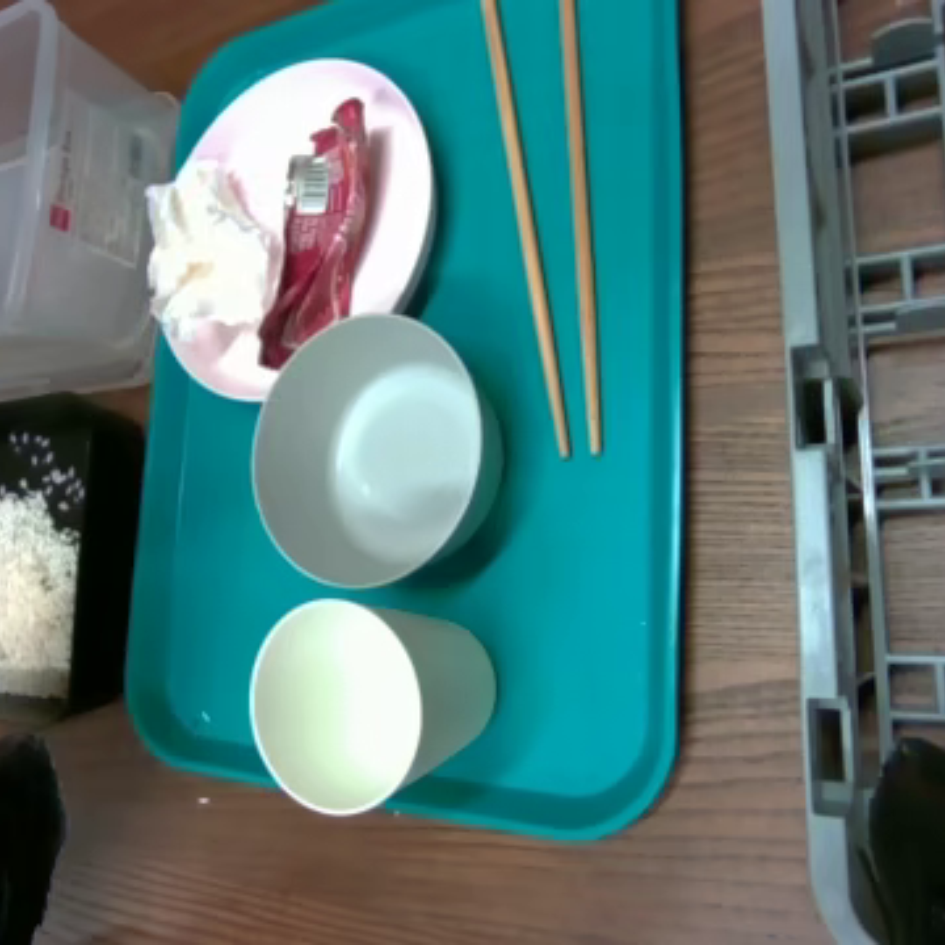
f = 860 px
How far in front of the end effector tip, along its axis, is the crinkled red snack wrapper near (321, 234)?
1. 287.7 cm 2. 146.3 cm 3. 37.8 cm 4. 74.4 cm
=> 3.
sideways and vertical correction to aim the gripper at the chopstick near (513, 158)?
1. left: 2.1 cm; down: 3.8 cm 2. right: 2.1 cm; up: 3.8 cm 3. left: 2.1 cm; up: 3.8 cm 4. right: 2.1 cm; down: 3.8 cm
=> 2.
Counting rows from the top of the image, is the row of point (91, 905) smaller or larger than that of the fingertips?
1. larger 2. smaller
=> 1.
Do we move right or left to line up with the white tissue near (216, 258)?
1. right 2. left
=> 2.
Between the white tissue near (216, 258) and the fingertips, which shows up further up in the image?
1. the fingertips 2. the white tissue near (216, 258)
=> 2.
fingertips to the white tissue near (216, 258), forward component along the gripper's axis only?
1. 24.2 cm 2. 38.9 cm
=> 2.
